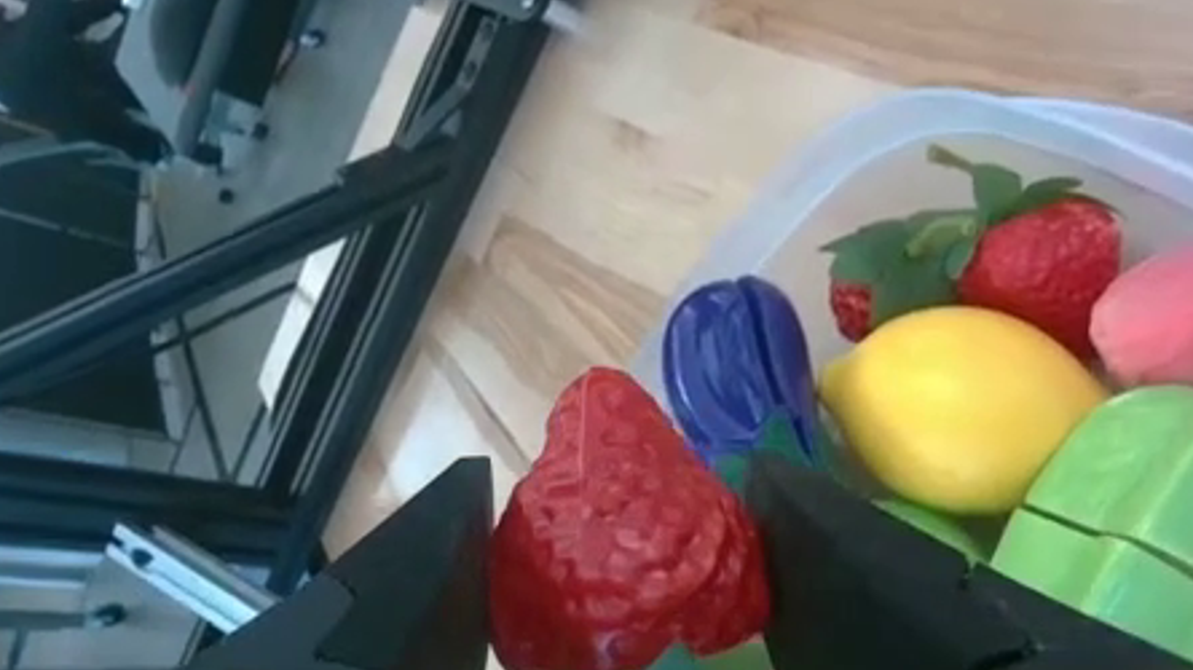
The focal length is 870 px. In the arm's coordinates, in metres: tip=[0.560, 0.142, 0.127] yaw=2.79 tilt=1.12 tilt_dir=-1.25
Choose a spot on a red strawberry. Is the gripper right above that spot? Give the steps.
Red strawberry: at (625, 564)
Where the gripper would land: (621, 486)
Gap right in the picture ≈ 0.010 m
Gap up in the picture ≈ -0.012 m
Picture right, in the arm's axes = (cos(yaw), sin(yaw)) = (cos(2.79), sin(2.79)) = (-0.939, 0.344)
Picture up, in the arm's axes = (-sin(yaw), cos(yaw)) = (-0.344, -0.939)
Move = gap right × picture right + gap up × picture up = 0.010 × (-0.939, 0.344) + (-0.012) × (-0.344, -0.939) = (-0.005, 0.015) m
New position = tip + move = (0.560, 0.142) + (-0.005, 0.015) = (0.555, 0.157) m
Distance to move = √((-0.005)² + 0.015²) = 0.016 m
Lined up (within 0.02 m)? 0.016 < 0.02, so yes
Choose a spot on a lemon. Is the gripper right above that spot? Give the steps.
Lemon: at (958, 395)
Where the gripper would land: (621, 486)
Gap right in the picture ≈ 0.003 m
Gap up in the picture ≈ 0.031 m
Picture right, in the arm's axes = (cos(yaw), sin(yaw)) = (cos(2.79), sin(2.79)) = (-0.939, 0.344)
Picture up, in the arm's axes = (-sin(yaw), cos(yaw)) = (-0.344, -0.939)
Move = gap right × picture right + gap up × picture up = 0.003 × (-0.939, 0.344) + 0.031 × (-0.344, -0.939) = (-0.013, -0.028) m
New position = tip + move = (0.560, 0.142) + (-0.013, -0.028) = (0.547, 0.114) m
Distance to move = √((-0.013)² + (-0.028)²) = 0.031 m
Lined up (within 0.02 m)? 0.031 ≥ 0.02, so no
